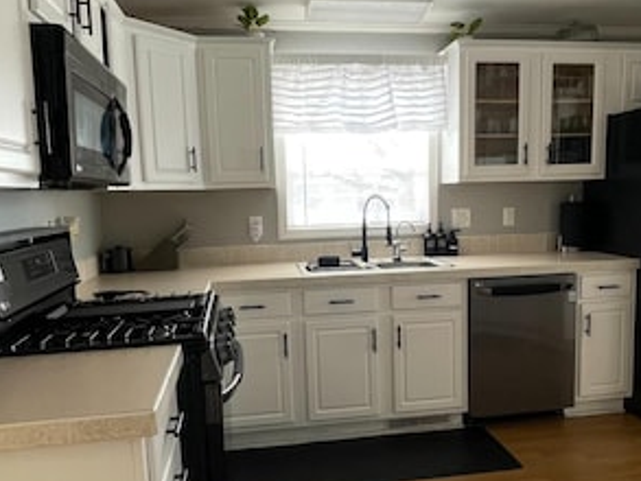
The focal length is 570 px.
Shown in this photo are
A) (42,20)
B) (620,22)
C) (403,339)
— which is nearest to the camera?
(42,20)

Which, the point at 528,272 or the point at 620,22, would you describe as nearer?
the point at 528,272

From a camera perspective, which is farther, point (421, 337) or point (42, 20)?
point (421, 337)

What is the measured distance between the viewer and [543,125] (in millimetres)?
3436

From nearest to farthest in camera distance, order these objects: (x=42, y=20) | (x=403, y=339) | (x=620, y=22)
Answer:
1. (x=42, y=20)
2. (x=403, y=339)
3. (x=620, y=22)

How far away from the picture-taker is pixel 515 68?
134 inches

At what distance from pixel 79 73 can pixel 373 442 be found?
7.49 feet

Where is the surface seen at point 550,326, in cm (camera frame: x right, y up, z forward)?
(129, -49, 309)

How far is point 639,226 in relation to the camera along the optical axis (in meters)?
3.15

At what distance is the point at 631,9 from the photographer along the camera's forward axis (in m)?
3.62

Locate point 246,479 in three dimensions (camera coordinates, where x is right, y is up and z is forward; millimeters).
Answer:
(-349, -1156, 2674)

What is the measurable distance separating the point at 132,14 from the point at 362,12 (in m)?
1.33

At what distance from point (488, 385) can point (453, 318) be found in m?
0.44

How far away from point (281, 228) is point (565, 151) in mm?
1833

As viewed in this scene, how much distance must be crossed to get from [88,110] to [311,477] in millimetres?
1893

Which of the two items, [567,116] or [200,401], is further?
[567,116]

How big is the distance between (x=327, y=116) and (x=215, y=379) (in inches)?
87.7

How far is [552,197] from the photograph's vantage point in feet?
12.4

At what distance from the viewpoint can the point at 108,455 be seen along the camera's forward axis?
112 centimetres

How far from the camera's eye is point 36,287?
6.26 ft

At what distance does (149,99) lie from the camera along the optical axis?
2.82m

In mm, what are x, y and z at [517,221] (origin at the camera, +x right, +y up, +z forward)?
(1339, 114, 3773)

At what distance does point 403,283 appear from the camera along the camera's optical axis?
2.99m
